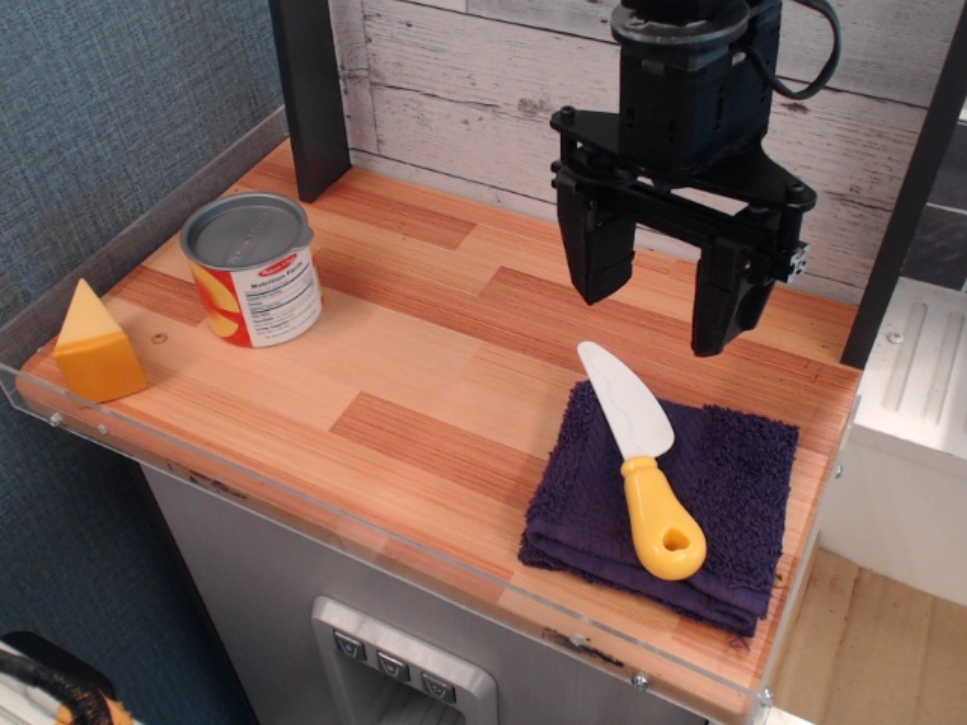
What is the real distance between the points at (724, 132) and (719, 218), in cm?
2.8
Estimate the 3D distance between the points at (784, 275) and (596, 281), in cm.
8.1
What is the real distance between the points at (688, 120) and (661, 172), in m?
0.02
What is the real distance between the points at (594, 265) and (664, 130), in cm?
7.0
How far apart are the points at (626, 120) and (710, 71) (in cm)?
3.2
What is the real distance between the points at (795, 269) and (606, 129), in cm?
8.2
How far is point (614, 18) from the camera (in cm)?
27.3
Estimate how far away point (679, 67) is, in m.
0.27
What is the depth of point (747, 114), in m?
0.29
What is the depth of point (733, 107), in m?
0.29
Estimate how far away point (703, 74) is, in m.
0.27
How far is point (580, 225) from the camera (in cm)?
33.0
